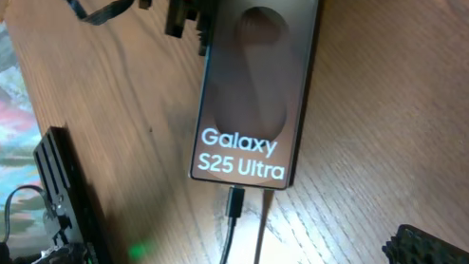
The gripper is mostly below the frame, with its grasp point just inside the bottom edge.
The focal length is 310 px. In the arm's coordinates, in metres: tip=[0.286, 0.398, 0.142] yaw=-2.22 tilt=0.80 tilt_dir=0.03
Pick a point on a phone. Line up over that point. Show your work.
Phone: at (259, 49)
Spot straight below the gripper: (340, 228)
Gap right in the image: about -0.041 m
Gap up in the image: about 0.128 m
Image right, in the arm's axes = (cos(yaw), sin(yaw)) = (cos(-2.22), sin(-2.22)) = (-0.605, -0.797)
Image up, in the arm's axes = (-sin(yaw), cos(yaw)) = (0.797, -0.605)
Move = gap right * image right + gap up * image up = -0.041 * (-0.605, -0.797) + 0.128 * (0.797, -0.605) = (0.127, -0.045) m
Target = tip + move = (0.286, 0.398) + (0.127, -0.045) = (0.413, 0.353) m
Length of the move = sqrt(0.127^2 + (-0.045)^2) = 0.135 m
Already lined up (within 0.02 m)? 0.135 >= 0.02, so no
